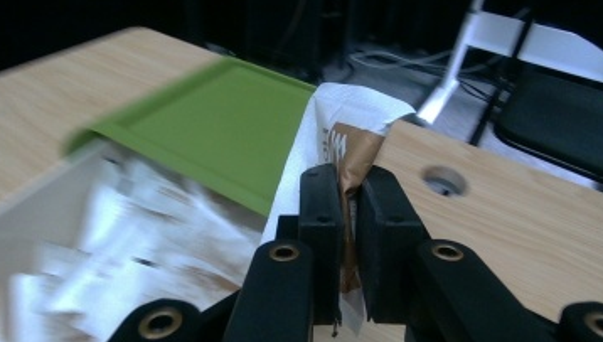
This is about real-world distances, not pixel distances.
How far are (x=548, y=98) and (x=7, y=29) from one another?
1.406 metres

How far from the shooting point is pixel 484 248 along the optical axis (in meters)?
0.324

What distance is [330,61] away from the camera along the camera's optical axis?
1.793 m

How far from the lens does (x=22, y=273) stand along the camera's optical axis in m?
0.195

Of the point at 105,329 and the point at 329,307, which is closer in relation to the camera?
the point at 329,307

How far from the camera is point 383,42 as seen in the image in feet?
6.334

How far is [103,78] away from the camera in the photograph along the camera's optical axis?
1.623 feet

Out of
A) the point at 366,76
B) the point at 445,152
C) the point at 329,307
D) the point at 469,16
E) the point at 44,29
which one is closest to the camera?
the point at 329,307

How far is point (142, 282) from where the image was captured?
7.02 inches

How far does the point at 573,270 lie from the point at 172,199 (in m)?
0.336

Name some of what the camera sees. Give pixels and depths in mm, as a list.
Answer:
- box (2, 223): 180 mm

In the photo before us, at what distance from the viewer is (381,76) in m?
1.805

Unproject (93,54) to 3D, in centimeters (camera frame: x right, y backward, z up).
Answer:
(-30.5, -54.4, 17.1)

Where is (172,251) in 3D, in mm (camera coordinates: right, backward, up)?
(-65, -186, -41)

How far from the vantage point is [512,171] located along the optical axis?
1.347 ft

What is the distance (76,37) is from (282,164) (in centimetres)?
125.1

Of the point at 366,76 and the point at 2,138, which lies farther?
the point at 366,76

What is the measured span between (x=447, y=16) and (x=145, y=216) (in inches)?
72.58
